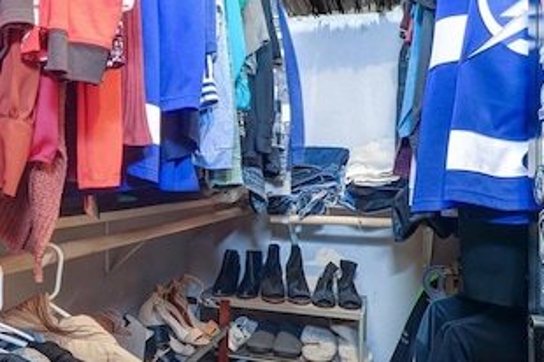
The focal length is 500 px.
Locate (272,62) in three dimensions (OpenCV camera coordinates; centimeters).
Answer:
(-1, -36, 151)

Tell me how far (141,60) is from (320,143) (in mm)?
1576

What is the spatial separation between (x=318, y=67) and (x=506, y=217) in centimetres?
155

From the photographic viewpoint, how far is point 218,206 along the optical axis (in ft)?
6.29

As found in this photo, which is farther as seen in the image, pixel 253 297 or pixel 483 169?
pixel 253 297

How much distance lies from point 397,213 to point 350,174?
32 centimetres

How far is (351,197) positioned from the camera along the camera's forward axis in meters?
2.00

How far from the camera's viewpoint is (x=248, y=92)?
4.13 feet

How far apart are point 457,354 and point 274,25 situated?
1.04 m

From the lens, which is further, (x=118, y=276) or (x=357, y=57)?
(x=357, y=57)

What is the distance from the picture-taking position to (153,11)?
85 centimetres

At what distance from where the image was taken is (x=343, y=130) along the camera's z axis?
2301 mm

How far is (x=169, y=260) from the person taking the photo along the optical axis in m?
2.20

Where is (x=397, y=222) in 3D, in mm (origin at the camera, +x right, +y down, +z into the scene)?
(402, 136, 1768)

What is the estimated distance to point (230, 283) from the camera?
2.09m

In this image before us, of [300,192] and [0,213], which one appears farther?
[300,192]

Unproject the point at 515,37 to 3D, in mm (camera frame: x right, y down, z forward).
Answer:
(365, -222, 845)

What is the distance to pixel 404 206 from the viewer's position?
1674mm

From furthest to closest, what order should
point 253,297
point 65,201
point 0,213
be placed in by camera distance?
point 253,297, point 65,201, point 0,213

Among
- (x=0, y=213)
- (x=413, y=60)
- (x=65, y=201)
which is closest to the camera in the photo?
(x=0, y=213)

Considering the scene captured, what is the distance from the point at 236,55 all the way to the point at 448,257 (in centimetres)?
141

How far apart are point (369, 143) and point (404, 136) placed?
0.99 metres

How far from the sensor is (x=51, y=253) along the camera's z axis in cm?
83
